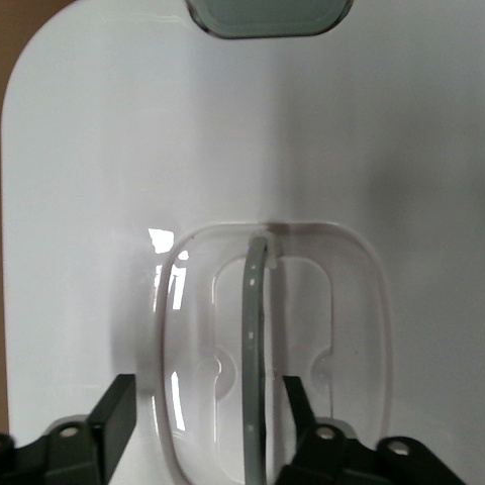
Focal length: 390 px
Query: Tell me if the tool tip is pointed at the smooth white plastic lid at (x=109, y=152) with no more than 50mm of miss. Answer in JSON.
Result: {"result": false}
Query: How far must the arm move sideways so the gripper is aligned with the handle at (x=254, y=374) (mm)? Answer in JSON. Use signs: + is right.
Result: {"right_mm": 18}
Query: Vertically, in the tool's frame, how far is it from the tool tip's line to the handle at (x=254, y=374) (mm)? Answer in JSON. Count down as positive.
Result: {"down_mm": -19}
